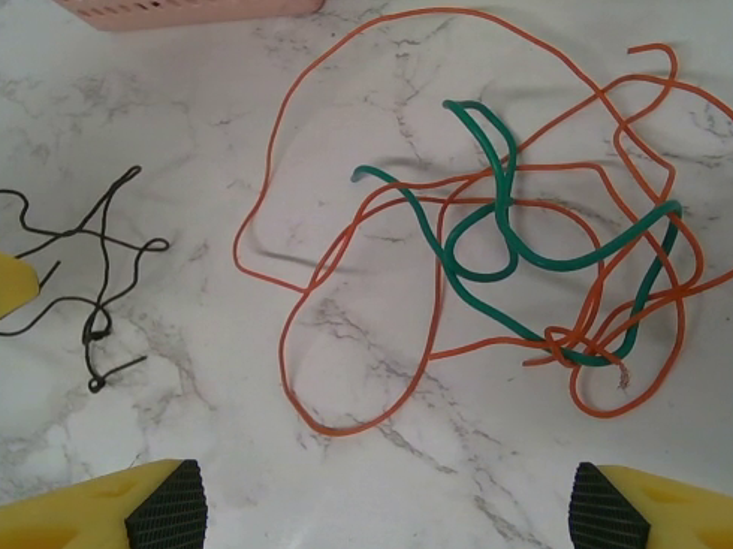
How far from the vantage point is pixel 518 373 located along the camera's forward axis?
0.193 metres

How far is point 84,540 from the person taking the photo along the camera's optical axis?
6.8 centimetres

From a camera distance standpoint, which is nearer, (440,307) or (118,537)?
(118,537)

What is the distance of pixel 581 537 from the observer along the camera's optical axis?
9.3cm

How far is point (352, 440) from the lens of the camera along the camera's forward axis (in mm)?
218

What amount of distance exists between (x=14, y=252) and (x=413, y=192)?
0.929 ft

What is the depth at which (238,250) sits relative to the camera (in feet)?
0.906

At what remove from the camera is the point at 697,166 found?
0.597 ft

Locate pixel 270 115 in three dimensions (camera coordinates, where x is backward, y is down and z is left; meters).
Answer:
(-0.292, -0.078, 0.047)

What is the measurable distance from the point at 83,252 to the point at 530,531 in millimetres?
281

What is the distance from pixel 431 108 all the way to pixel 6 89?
0.380 metres

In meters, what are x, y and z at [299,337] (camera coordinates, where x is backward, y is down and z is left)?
(-0.244, 0.026, 0.027)

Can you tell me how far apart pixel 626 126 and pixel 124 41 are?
326 mm

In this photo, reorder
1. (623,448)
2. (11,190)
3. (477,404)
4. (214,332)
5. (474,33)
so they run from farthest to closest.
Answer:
(11,190), (214,332), (474,33), (477,404), (623,448)

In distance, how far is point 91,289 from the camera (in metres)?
0.326

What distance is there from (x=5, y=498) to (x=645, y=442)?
0.312 metres

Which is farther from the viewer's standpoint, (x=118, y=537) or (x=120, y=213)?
(x=120, y=213)

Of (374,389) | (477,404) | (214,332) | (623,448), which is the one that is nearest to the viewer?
(623,448)

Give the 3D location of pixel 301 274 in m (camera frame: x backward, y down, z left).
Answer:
(-0.253, 0.000, 0.028)

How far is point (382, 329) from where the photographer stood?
0.737ft

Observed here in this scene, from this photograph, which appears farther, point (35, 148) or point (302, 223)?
point (35, 148)

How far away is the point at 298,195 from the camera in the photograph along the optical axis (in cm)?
26.7

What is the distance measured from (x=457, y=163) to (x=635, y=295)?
0.084 meters
